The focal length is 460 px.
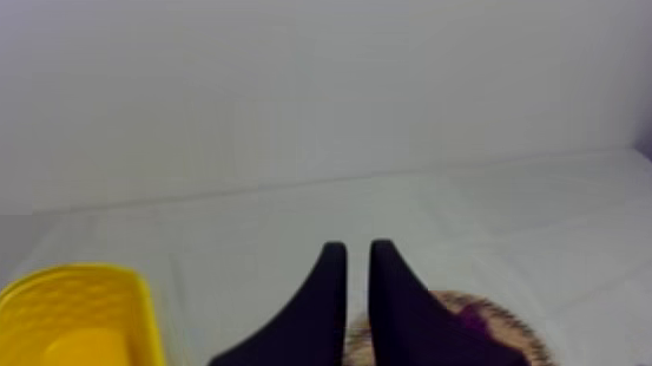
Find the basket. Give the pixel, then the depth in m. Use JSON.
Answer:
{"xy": [15, 327], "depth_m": 0.407}

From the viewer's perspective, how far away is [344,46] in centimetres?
66.3

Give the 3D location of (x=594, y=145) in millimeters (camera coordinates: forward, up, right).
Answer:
(1033, 95, 695)

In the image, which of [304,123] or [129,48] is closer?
[129,48]

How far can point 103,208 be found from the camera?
2.278ft

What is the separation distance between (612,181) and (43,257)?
123.3 cm

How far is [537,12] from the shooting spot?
0.723 meters

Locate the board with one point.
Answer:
(511, 333)

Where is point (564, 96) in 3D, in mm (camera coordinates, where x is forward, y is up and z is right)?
(880, 188, 514)

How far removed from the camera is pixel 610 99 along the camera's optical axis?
945mm

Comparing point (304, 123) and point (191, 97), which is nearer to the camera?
point (191, 97)

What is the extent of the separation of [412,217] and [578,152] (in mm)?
561

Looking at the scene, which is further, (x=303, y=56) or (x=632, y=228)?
(x=632, y=228)

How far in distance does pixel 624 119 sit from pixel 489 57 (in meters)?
0.560

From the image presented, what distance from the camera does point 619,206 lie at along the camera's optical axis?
2.960 ft

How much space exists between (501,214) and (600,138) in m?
0.449

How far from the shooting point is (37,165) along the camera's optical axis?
598mm

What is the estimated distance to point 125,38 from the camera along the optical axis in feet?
1.771

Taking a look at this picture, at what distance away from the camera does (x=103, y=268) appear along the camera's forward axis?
46.1 cm
